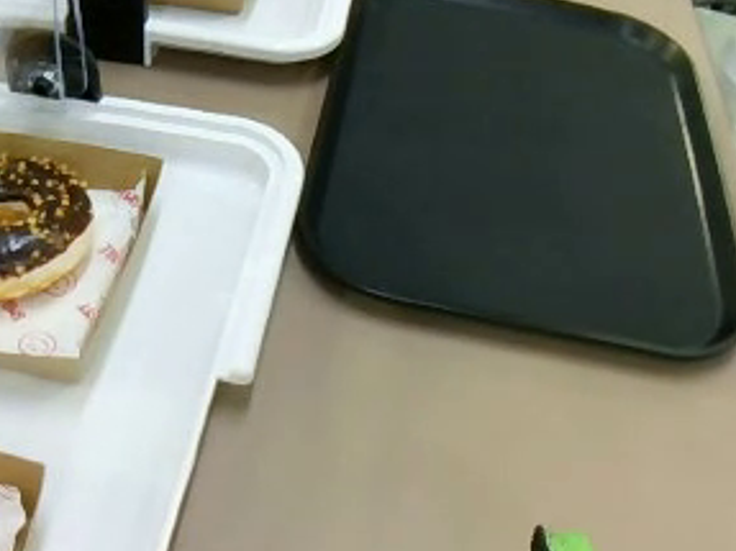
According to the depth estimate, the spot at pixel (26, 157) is 0.487 m from the camera.
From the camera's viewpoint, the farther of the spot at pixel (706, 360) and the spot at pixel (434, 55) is the spot at pixel (434, 55).
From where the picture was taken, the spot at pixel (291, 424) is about 0.423 m away.
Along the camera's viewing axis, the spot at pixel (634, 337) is 0.494 m out.
